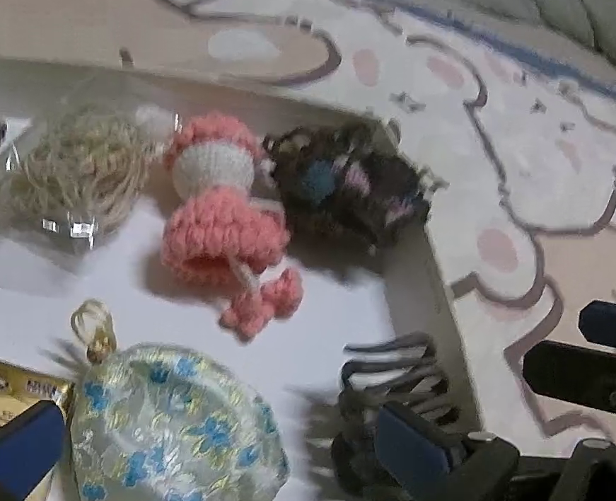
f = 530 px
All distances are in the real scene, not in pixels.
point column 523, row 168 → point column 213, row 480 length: 16.3 inches
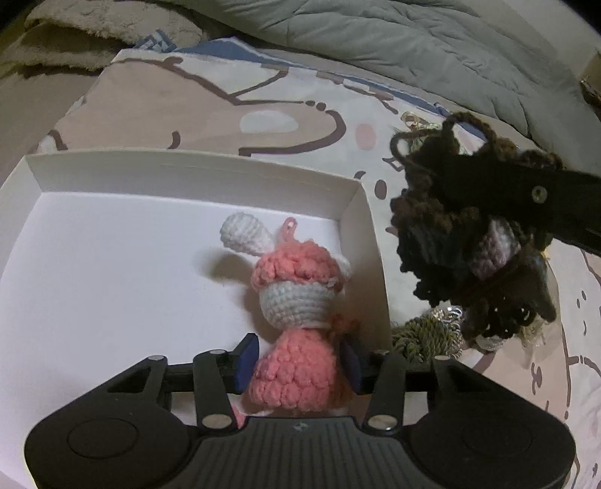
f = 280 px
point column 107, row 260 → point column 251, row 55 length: 14.1 inches
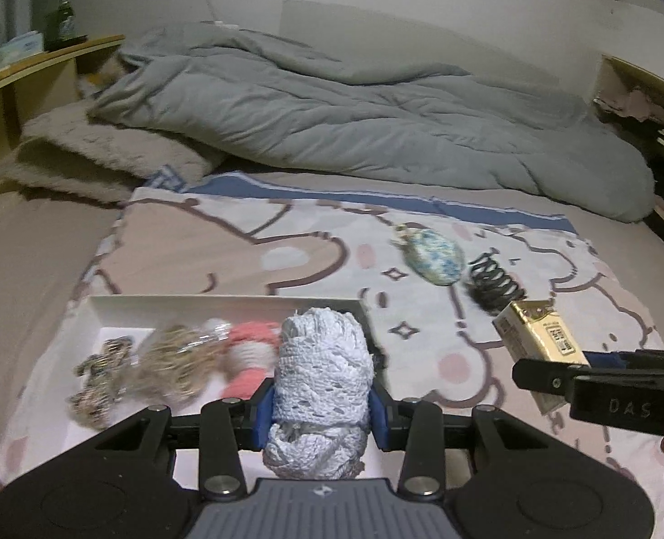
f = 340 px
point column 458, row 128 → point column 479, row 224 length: 13.4 inches
